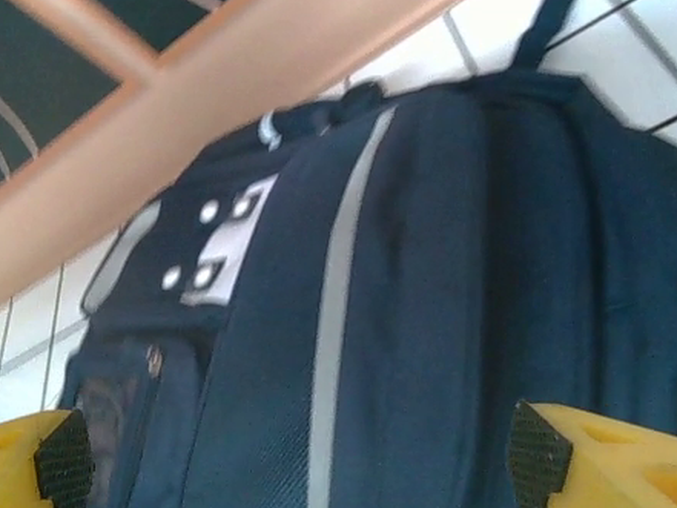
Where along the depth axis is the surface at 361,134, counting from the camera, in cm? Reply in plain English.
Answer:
The surface at 361,134 appears at a camera distance of 32.4 cm.
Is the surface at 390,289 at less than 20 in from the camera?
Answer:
yes
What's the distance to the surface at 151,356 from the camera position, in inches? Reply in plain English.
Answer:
The surface at 151,356 appears at a camera distance of 14.6 in.
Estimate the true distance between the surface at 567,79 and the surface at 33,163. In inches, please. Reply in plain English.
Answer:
The Euclidean distance from the surface at 567,79 to the surface at 33,163 measures 20.2 in.
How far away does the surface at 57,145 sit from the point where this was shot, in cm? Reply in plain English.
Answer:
In this image, the depth of the surface at 57,145 is roughly 57.5 cm.
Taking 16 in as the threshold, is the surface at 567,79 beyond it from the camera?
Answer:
no
